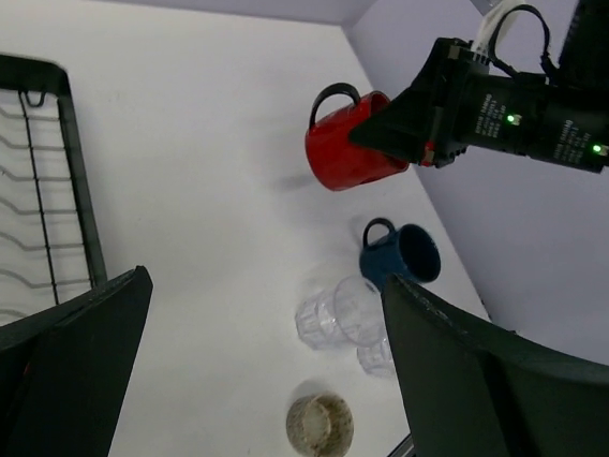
Question: Where's the red mug relative to the claw, left or right?
Answer: right

Question: If the gripper moves 110 millimetres in the direction it points, is it still short of the red mug, or not? Yes or no?
Answer: yes

